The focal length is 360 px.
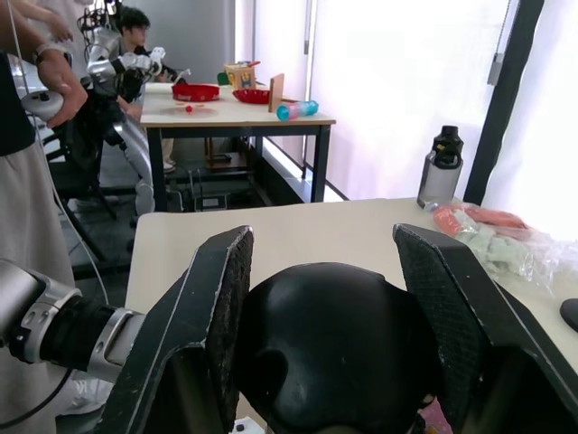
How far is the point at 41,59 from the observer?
71.6 cm

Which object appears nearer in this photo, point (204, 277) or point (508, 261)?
point (204, 277)

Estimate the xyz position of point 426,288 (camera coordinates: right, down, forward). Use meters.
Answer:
(0.030, 0.017, 0.078)

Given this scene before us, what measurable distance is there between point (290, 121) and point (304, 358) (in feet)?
4.877

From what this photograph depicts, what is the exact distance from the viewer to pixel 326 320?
0.071 meters

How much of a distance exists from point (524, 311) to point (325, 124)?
1.550m

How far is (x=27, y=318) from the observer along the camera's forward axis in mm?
305

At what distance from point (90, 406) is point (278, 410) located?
4.112ft

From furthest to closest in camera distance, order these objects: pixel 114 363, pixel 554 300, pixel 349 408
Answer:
pixel 554 300 > pixel 114 363 > pixel 349 408

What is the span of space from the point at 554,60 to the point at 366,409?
1.006 meters

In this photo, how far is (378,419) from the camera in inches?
2.45

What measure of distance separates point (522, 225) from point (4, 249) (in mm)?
982

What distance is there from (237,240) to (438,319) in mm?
47

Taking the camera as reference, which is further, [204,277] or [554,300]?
[554,300]

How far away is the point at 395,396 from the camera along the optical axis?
64 mm

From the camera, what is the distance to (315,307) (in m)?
0.073

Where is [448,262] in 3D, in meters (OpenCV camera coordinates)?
(0.032, 0.010, 0.071)

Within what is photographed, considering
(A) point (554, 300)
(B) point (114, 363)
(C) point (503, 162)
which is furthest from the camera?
(C) point (503, 162)

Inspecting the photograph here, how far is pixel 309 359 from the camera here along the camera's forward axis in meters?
0.067

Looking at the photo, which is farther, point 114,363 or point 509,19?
point 509,19

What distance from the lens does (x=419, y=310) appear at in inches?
3.14

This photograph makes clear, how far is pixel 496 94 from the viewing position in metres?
0.906

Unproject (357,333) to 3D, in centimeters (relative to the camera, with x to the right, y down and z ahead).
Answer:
(1.3, 2.3, 6.9)
